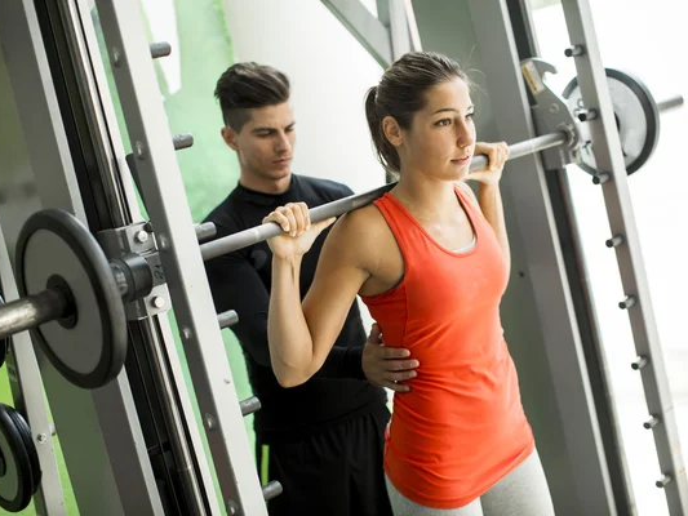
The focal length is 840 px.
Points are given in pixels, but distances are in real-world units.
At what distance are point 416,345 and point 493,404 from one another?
179 mm

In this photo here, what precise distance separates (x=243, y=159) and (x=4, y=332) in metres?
0.85

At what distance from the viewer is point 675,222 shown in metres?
2.93

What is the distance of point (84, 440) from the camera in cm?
125

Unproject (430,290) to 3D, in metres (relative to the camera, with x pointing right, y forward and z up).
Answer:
(0.14, 1.35, -0.05)

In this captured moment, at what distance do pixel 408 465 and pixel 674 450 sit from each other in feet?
2.71

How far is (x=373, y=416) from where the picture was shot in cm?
176

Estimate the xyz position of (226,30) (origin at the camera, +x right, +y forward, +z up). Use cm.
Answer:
(-38, 269, 73)

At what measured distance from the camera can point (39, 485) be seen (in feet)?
5.09

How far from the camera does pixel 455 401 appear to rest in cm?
140

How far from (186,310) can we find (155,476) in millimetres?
318

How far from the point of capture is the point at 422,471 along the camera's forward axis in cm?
139

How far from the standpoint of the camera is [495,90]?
6.34 feet

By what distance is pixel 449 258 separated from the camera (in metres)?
1.38

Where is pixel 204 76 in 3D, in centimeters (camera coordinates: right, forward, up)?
(-44, 263, 57)

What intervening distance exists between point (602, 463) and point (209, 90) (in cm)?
159

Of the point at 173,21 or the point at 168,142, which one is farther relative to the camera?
the point at 173,21

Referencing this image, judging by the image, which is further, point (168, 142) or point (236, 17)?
point (236, 17)

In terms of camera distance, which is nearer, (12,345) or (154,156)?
(154,156)

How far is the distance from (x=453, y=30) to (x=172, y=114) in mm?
996

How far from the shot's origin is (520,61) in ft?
6.36

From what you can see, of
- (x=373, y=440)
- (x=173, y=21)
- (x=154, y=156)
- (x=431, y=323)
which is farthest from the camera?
(x=173, y=21)

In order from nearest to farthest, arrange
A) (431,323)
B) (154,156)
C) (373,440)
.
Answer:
(154,156)
(431,323)
(373,440)
